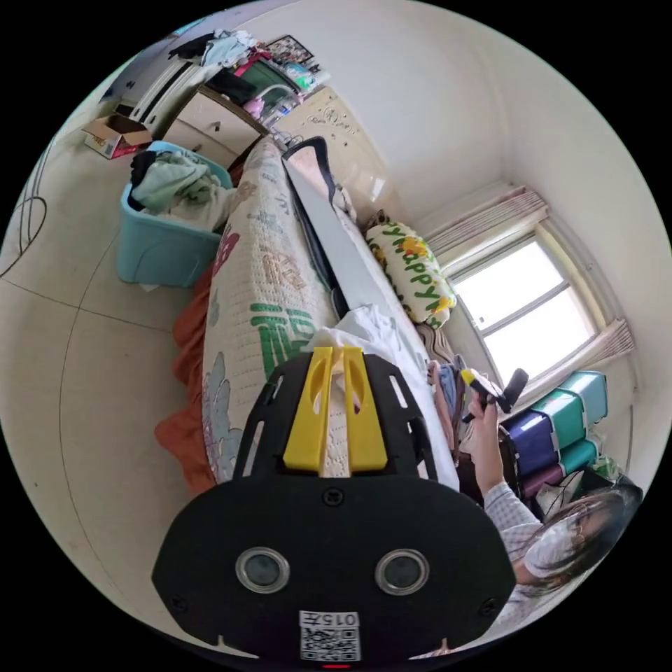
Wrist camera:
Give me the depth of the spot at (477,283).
About 192 cm.
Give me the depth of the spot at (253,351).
About 18 cm.
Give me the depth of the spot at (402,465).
About 6 cm.
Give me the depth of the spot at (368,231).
About 157 cm.
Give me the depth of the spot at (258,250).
About 25 cm.
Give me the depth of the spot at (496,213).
About 155 cm.
